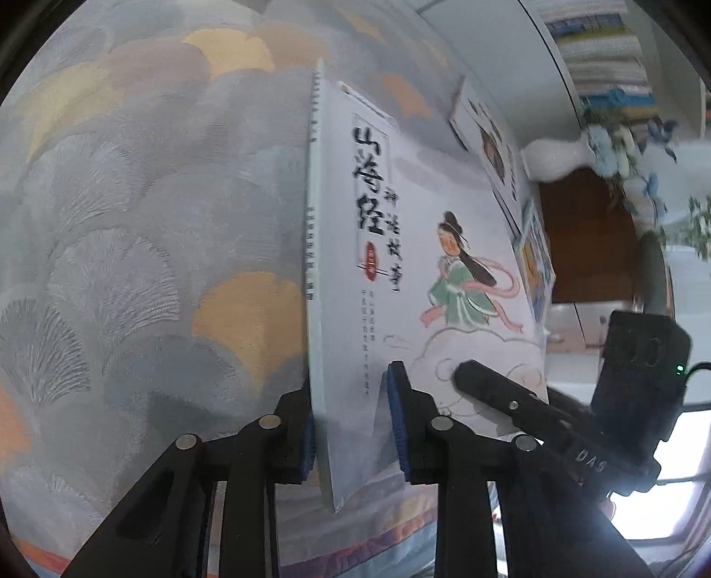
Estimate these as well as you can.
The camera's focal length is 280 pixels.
The thin white book @ (405, 249) has a depth from the camera of 6.5 in.
The direct distance between the thin white book @ (405, 249) and the spot at pixel (371, 200) works out to 1.4 in.
The spot at pixel (423, 283) sits 6.8 in from the camera.
Of the spot at pixel (285, 446) and the spot at pixel (345, 531), the lower depth value goes to the spot at pixel (285, 446).
